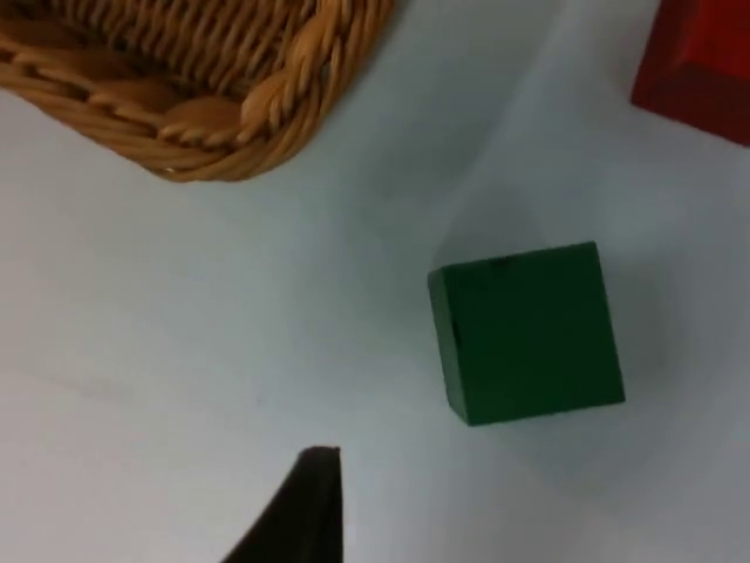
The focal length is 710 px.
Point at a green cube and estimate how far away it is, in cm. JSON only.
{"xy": [527, 331], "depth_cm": 21.9}
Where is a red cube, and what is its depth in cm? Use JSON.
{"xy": [702, 66], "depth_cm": 22.6}
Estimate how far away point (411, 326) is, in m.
0.265
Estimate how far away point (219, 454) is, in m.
0.261
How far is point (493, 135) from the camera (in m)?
0.270
